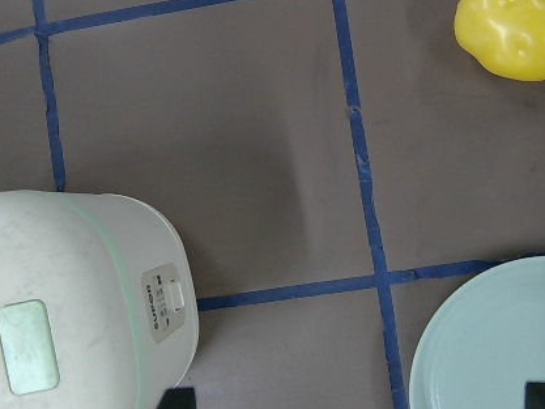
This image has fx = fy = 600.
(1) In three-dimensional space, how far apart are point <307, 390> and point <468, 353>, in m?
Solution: Estimated: 0.128 m.
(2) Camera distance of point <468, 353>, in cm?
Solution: Looks like 44.9 cm.
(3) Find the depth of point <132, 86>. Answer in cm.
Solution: Looks like 49.8 cm.
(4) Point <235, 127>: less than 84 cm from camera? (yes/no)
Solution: Yes
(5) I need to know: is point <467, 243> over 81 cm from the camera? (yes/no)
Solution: No
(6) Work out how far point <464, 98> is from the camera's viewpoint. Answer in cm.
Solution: It's roughly 45.2 cm from the lens.
